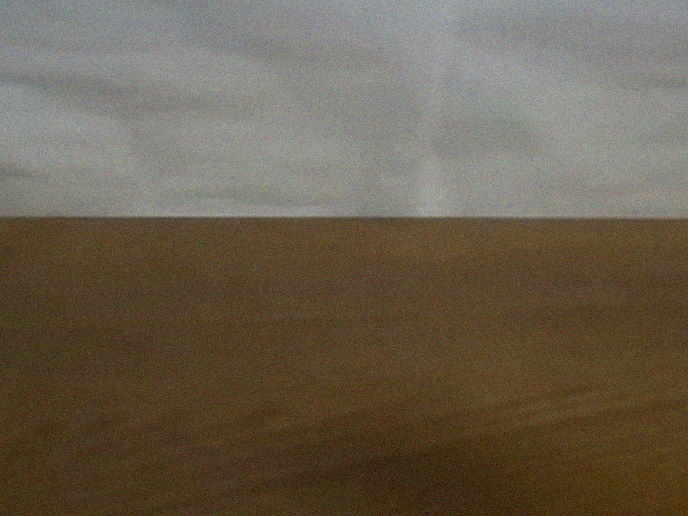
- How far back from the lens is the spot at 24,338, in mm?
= 453
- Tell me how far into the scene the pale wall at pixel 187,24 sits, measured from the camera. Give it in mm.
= 572
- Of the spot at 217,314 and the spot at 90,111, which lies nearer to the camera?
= spot at 217,314
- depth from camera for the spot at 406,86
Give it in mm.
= 631
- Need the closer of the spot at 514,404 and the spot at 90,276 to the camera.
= spot at 514,404
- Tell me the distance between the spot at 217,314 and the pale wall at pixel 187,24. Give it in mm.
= 222
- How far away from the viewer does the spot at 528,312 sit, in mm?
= 550
